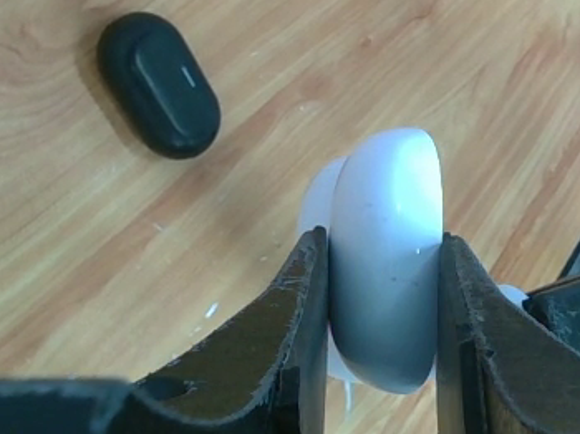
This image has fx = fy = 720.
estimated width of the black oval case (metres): 0.037
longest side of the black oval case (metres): 0.065
